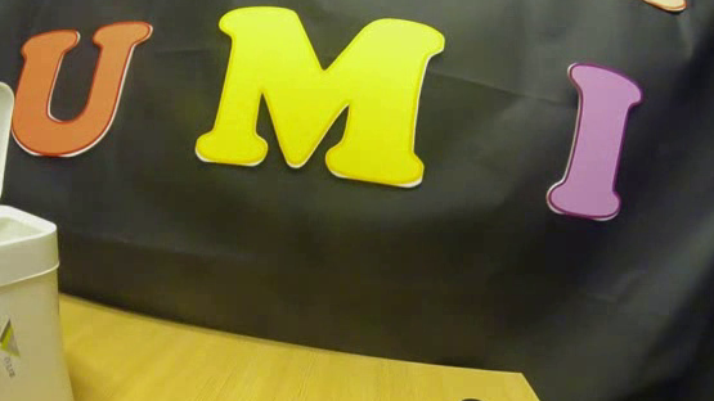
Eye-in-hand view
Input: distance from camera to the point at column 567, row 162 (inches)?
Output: 23.9 inches
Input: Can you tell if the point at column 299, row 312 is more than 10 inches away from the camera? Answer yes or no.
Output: yes
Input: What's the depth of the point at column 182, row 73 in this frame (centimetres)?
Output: 59.7 centimetres
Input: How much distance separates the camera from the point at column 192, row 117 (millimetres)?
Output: 602 millimetres
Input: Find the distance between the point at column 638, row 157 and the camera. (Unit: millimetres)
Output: 599 millimetres
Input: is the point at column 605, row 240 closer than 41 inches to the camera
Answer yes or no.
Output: yes
